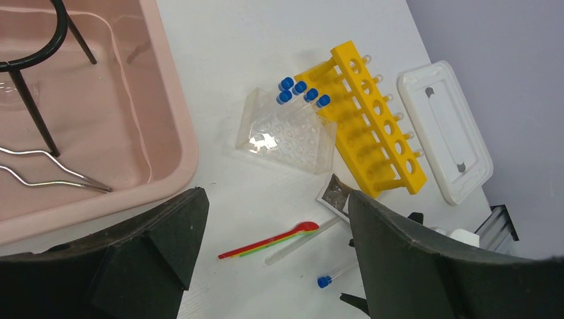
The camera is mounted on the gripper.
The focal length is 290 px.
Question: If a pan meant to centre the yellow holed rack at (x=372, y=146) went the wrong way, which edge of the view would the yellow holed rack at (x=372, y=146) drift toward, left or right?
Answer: Right

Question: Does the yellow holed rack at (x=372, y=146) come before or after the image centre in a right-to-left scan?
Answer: Before

